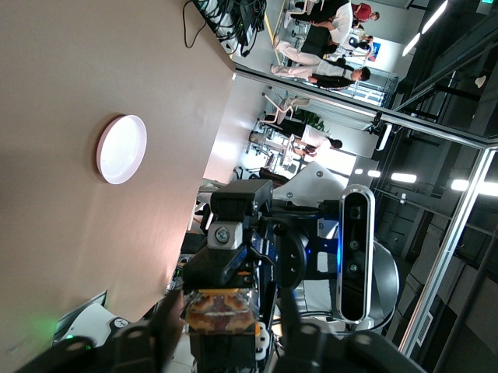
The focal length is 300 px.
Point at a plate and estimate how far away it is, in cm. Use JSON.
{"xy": [121, 147], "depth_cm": 79.0}
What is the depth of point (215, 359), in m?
0.112
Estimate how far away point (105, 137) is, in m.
0.710
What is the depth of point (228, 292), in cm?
11.3
